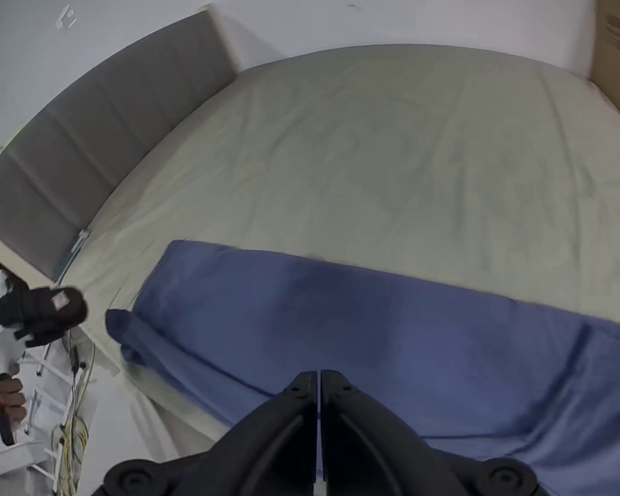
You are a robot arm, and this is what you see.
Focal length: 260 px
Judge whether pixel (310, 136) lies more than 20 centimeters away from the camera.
Yes.
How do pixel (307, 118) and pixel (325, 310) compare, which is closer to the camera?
Pixel (325, 310).
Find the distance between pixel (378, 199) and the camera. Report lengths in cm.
~31.1 centimeters.
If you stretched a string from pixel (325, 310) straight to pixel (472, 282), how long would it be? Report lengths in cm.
~14.6 centimeters.
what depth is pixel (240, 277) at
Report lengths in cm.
~29.0 centimeters.
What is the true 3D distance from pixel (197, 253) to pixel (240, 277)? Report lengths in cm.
~9.2 centimeters.
